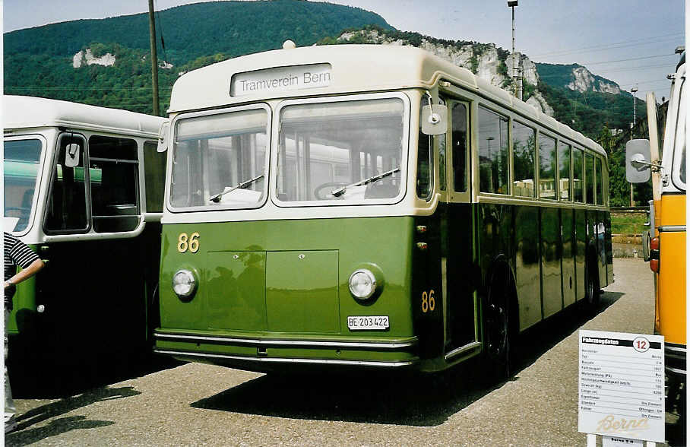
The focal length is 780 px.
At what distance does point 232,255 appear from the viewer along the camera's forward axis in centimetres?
672

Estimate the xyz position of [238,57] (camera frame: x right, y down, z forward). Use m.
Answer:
(-0.98, -1.54, 7.21)

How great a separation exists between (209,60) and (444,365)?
22.1 meters

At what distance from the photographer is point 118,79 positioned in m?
21.8

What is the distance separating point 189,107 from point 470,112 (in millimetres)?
2670

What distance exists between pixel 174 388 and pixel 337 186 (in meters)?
3.10

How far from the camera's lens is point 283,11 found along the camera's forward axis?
95.5ft

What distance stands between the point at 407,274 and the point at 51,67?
19.4m

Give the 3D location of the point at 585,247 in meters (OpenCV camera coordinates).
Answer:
(4.01, 0.40, 12.98)

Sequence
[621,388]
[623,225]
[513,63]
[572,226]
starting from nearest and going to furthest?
[621,388]
[572,226]
[513,63]
[623,225]

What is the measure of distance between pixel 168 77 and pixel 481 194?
22.9 m

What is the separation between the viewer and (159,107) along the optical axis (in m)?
24.8

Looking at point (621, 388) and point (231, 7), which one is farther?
point (231, 7)

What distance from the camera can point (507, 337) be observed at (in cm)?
815

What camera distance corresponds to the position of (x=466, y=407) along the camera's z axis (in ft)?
23.2

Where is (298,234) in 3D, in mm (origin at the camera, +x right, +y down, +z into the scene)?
(-391, 92, 6508)

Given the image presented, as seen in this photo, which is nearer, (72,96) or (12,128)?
(12,128)

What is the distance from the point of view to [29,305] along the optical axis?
7.59 meters

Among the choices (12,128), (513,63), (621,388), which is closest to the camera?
(621,388)

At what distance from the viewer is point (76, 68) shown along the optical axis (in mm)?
20516

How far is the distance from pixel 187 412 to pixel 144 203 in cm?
305

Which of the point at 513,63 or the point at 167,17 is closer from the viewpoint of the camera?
the point at 513,63

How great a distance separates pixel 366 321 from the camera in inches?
243
